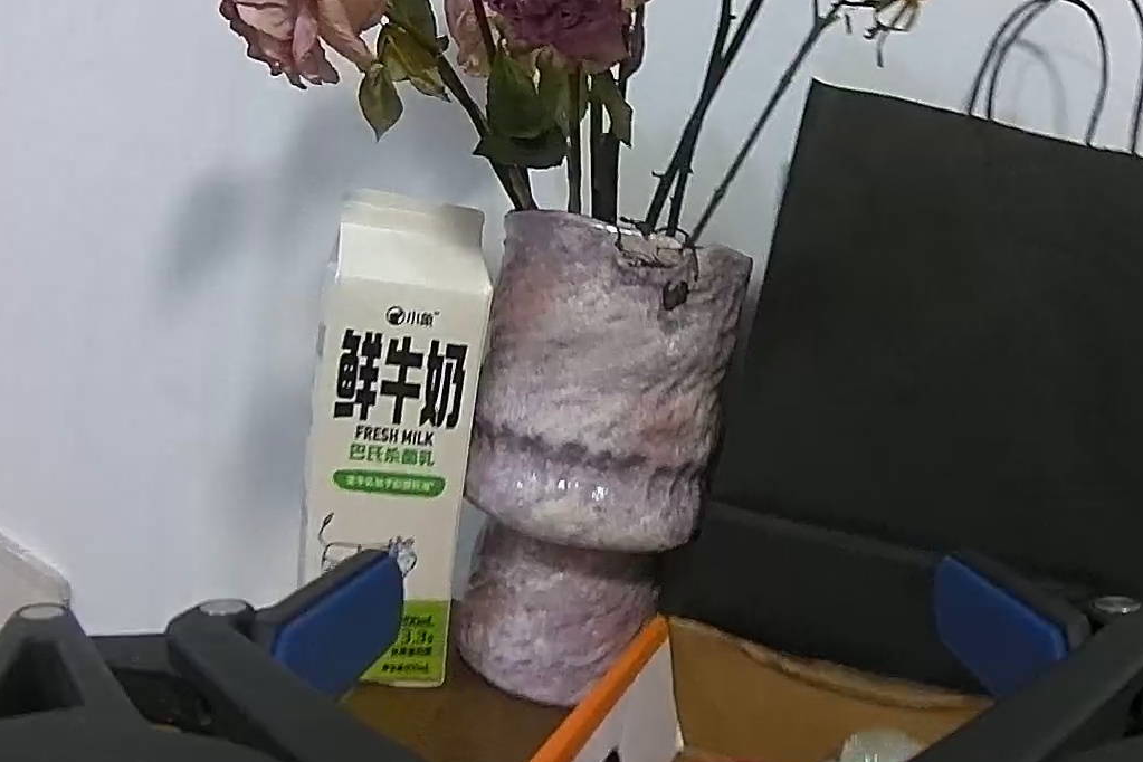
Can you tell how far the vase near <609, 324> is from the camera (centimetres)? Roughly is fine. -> I'd say 37 centimetres.
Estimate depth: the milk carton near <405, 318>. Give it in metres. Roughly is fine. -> Approximately 0.35 metres.
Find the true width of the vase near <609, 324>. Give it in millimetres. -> 112 millimetres
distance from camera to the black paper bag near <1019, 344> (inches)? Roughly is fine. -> About 14 inches from the camera.
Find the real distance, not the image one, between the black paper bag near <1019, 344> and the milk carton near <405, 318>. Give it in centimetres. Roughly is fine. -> roughly 27 centimetres
